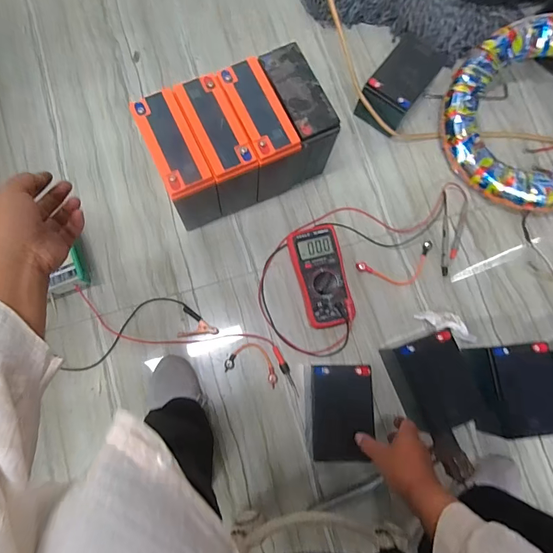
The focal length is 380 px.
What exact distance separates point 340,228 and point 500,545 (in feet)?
1.923

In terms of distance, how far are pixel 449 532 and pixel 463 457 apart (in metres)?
0.364

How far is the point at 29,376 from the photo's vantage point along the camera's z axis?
0.291 metres

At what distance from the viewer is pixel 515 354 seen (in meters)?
0.669

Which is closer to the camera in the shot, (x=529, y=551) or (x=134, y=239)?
(x=529, y=551)

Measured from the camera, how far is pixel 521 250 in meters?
0.821

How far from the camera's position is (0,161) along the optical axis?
0.827m

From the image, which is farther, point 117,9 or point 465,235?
point 117,9

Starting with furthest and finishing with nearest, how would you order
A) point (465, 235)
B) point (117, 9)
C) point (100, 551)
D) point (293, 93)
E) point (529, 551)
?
1. point (117, 9)
2. point (465, 235)
3. point (293, 93)
4. point (529, 551)
5. point (100, 551)

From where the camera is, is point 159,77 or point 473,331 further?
point 159,77

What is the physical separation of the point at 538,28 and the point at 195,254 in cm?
83.3

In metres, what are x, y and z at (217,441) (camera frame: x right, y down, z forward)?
(-0.114, 0.314, 0.706)

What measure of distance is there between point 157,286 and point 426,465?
56.5 centimetres

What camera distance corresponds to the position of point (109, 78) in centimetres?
89.0

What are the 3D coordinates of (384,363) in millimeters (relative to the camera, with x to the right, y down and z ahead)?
(214, 172, 756)

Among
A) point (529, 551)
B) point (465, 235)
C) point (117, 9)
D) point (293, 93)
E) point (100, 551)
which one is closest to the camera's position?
point (100, 551)

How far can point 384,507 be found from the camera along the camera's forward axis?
691mm

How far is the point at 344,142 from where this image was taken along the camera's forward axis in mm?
867

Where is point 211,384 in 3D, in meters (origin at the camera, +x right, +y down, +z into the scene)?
(-0.129, 0.213, 0.729)

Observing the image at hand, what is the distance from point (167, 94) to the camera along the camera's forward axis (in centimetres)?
66.1

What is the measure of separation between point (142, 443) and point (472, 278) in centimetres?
74.0

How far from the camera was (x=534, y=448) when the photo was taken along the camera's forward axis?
2.410 ft

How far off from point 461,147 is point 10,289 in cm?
84.1
